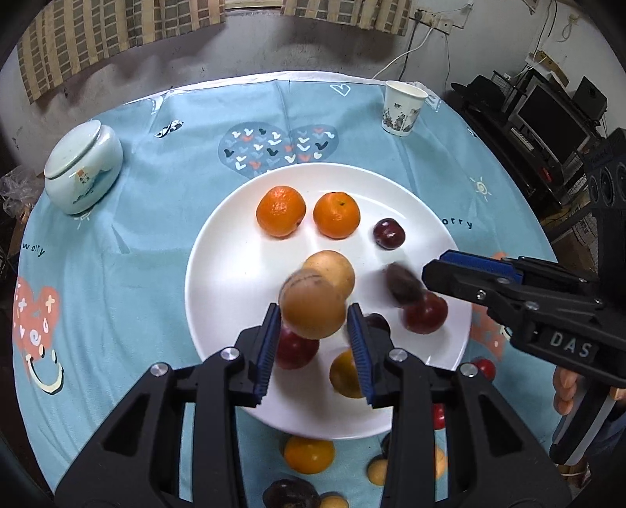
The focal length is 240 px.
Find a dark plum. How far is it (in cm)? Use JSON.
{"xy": [388, 233], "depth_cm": 22.2}
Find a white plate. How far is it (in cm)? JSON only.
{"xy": [235, 242], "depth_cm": 21.1}
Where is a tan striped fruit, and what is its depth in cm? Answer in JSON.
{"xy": [313, 309], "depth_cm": 11.6}
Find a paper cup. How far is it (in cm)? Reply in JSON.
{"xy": [403, 108], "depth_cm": 30.7}
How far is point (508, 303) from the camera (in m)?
0.073
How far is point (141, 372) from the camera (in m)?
0.151
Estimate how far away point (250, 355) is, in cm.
7.9
